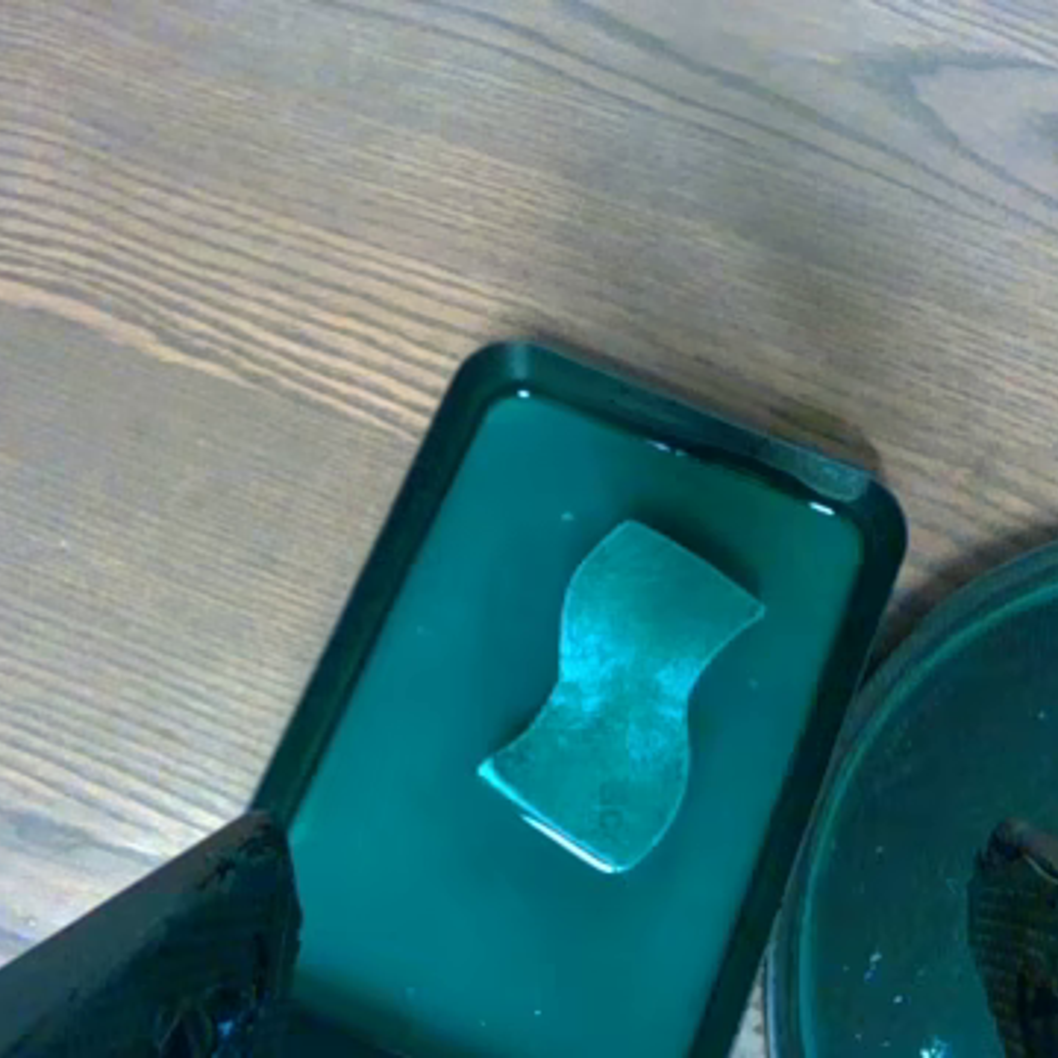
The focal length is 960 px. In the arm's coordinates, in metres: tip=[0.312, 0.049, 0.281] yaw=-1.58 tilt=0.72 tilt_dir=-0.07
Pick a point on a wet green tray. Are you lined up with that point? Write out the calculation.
Wet green tray: at (489, 950)
Going straight down, the gripper lands at: (590, 809)
Error right in the image ≈ -0.038 m
Error up in the image ≈ -0.052 m
Image right, in the arm's axes = (cos(yaw), sin(yaw)) = (cos(-1.58), sin(-1.58)) = (-0.009, -1.000)
Image up, in the arm's axes = (-sin(yaw), cos(yaw)) = (1.000, -0.009)
Move = error right · image right + error up · image up = -0.038 · (-0.009, -1.000) + (-0.052) · (1.000, -0.009) = (-0.052, 0.038) m
Target = tip + move = (0.312, 0.049) + (-0.052, 0.038) = (0.260, 0.087) m
Length of the move = √((-0.052)² + 0.038²) = 0.064 m
Lined up (within 0.02 m)? 0.064 ≥ 0.02, so no
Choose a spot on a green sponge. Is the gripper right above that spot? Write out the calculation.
Green sponge: at (592, 768)
Going straight down, the gripper lands at: (590, 809)
Error right in the image ≈ 0.000 m
Error up in the image ≈ 0.015 m
Image right, in the arm's axes = (cos(yaw), sin(yaw)) = (cos(-1.58), sin(-1.58)) = (-0.009, -1.000)
Image up, in the arm's axes = (-sin(yaw), cos(yaw)) = (1.000, -0.009)
Move = error right · image right + error up · image up = 0.000 · (-0.009, -1.000) + 0.015 · (1.000, -0.009) = (0.015, 0.000) m
Target = tip + move = (0.312, 0.049) + (0.015, 0.000) = (0.327, 0.049) m
Length of the move = √(0.015² + 0.000²) = 0.015 m
Lined up (within 0.02 m)? 0.015 < 0.02, so yes
